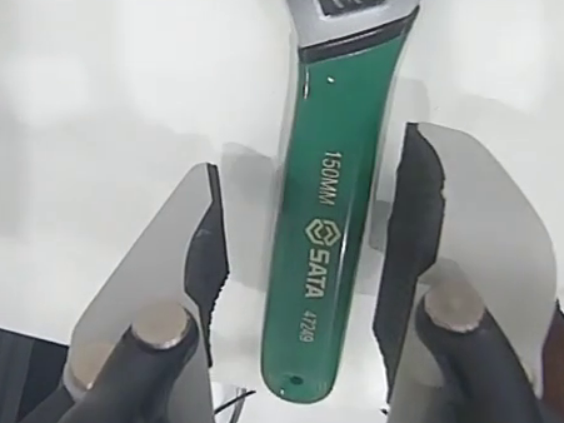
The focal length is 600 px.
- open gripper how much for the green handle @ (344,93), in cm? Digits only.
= 1.8
